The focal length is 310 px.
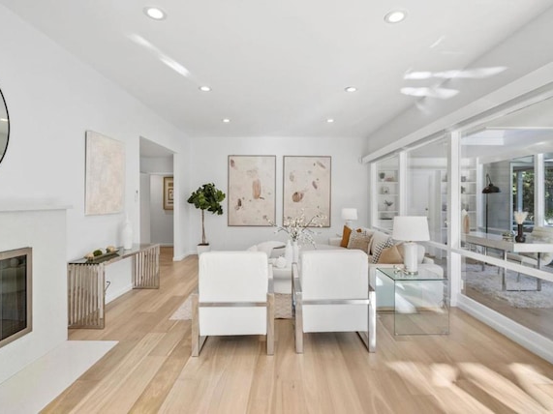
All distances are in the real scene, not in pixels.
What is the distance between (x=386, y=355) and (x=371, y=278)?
118cm

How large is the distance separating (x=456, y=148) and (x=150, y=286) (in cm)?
446

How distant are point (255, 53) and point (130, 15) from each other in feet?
3.66

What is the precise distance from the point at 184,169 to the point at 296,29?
4759 mm

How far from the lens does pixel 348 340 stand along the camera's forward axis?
9.31 ft

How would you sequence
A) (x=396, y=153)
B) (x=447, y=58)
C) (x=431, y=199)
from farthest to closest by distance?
(x=396, y=153), (x=431, y=199), (x=447, y=58)

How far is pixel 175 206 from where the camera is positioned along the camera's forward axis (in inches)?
259

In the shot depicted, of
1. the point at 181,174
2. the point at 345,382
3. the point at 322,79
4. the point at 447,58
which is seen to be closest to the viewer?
the point at 345,382

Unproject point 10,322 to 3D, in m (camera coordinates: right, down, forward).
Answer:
(-1.99, 0.87, 2.37)

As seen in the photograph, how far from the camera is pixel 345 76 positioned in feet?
11.8

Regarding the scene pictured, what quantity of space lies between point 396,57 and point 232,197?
15.6 feet

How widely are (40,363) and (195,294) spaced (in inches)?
50.6

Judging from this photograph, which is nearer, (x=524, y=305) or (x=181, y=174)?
(x=524, y=305)

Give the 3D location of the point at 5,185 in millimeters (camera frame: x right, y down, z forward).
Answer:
(-2090, -168, 2438)

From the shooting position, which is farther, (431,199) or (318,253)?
(431,199)

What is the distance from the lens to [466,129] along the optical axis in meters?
3.53

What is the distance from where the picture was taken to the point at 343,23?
251 centimetres

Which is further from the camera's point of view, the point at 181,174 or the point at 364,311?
the point at 181,174

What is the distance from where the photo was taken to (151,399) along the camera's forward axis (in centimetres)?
199

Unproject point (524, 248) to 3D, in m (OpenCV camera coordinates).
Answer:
(2.18, 0.36, 2.70)

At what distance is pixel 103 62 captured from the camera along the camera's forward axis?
3286 millimetres

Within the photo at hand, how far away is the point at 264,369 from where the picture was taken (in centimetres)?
233

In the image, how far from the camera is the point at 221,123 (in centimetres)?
583
